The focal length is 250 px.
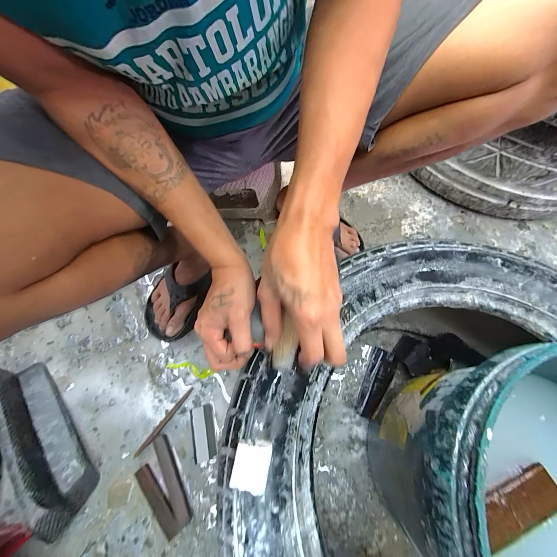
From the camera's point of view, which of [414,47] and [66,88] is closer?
[66,88]

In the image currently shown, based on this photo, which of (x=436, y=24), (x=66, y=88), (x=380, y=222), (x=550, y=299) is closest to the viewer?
(x=66, y=88)

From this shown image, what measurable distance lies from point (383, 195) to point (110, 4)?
658 millimetres

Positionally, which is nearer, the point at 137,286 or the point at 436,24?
the point at 436,24

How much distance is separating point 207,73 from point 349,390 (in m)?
0.532

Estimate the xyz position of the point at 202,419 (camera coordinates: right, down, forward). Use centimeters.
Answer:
(-13.5, 25.0, 44.5)

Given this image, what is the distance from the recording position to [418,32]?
0.293 metres

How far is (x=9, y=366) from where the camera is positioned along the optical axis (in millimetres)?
503

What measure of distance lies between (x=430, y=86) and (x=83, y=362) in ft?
2.432

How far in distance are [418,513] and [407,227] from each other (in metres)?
0.577

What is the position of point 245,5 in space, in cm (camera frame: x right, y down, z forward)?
(-2.5, -20.3, 18.7)

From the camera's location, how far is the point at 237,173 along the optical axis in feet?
1.344

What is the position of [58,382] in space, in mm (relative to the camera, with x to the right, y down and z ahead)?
(-437, 206, 499)

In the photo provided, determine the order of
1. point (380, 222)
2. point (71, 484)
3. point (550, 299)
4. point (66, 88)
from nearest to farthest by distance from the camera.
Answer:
point (66, 88) < point (550, 299) < point (71, 484) < point (380, 222)

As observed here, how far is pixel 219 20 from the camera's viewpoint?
0.609 ft

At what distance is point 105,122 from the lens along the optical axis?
236mm

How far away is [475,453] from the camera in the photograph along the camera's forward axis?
19.1cm

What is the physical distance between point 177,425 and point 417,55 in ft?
2.193

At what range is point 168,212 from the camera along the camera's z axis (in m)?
0.277

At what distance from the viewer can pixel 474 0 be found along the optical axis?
26.4 cm

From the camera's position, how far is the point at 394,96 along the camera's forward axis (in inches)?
12.46

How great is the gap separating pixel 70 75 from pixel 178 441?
537mm

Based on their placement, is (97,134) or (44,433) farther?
(44,433)
